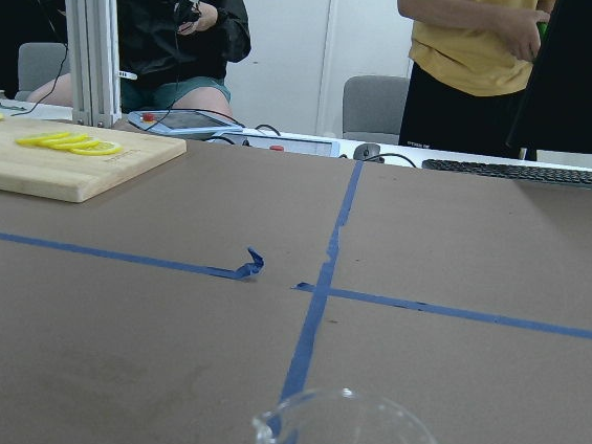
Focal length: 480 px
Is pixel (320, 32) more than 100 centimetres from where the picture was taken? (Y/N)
Y
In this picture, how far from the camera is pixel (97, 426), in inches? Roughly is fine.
The camera is 8 inches from pixel (97, 426).
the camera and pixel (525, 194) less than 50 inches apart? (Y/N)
Y
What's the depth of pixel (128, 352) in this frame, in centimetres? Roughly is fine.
That's 25 centimetres.
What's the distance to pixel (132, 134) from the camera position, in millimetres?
Looks like 652 millimetres.
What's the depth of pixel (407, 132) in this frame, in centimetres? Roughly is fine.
I'd say 151 centimetres.
